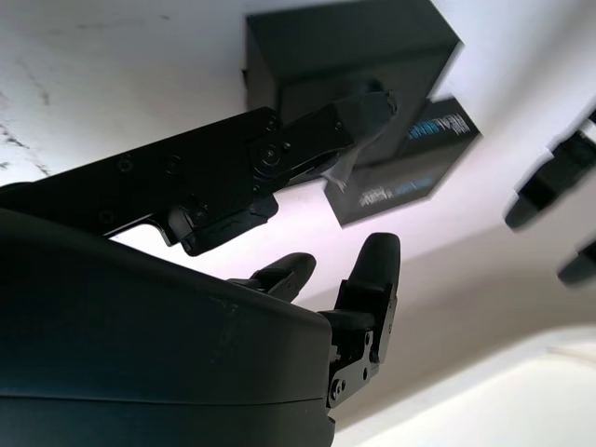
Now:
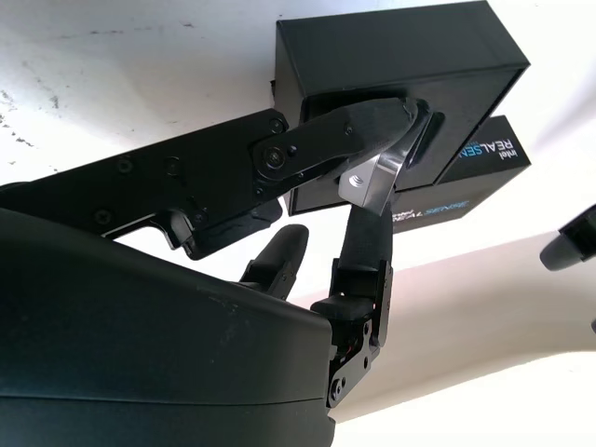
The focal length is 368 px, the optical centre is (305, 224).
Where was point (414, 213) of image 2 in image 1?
[386, 194]
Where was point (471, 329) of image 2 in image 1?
[455, 320]
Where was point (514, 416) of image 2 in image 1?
[504, 398]
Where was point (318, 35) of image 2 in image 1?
[281, 23]
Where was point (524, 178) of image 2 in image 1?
[483, 160]
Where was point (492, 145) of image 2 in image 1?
[445, 121]
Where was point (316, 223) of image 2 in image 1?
[294, 218]
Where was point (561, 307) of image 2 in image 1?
[535, 289]
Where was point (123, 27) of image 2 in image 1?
[108, 23]
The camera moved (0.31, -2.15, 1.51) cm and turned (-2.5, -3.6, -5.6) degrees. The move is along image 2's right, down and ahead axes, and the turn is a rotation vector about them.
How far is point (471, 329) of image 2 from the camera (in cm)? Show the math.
In image 1: (455, 320)
Lens distortion: small
Without the rotation = (455, 320) rotated by (2.5, 3.6, 5.6) degrees = (471, 321)
Parallax in y = 321 − 329 = -8 px, too small to triangulate
Estimated depth ≈ 112.7 cm
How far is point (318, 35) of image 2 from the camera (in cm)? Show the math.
In image 1: (281, 23)
Lens distortion: small
Without the rotation = (281, 23) rotated by (2.5, 3.6, 5.6) degrees = (325, 1)
Parallax in y = 1 − 35 = -34 px
Pixels from centre = 1 − 224 = -223 px
Depth = (focal length × move down − pixels from centre × move ahead) / parallax = (368 × (-2.15) − (-223) × 1.51) / (-34) = (-791.2 − (-336.73)) / (-34) = -454.47 / (-34) = 13.4 cm
